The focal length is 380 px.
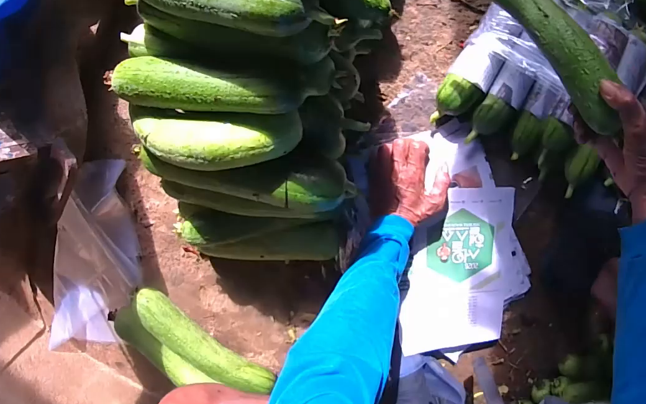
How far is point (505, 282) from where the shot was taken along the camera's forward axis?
58.9 cm

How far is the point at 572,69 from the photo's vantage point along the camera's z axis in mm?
294

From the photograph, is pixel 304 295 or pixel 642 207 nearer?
pixel 642 207

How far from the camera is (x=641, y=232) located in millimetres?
280

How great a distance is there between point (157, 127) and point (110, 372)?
26.87 inches

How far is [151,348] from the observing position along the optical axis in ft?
2.042

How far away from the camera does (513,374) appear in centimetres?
64.3

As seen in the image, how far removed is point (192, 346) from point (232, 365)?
0.080 metres

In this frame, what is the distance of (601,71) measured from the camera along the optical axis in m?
0.273

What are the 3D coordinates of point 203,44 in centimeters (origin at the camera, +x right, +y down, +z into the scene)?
(-12.2, -14.9, 33.7)

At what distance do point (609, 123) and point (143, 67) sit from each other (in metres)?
0.471

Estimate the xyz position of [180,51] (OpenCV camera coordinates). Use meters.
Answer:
(-0.155, -0.152, 0.357)

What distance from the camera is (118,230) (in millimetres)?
644

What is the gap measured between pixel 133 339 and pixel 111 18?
0.600 meters

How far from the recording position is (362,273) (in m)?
0.456

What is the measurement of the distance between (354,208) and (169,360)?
17.95 inches

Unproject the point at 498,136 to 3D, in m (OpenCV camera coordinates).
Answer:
(0.261, -0.101, 0.526)

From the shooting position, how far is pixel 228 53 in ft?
1.091

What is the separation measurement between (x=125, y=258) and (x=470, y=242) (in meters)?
0.633
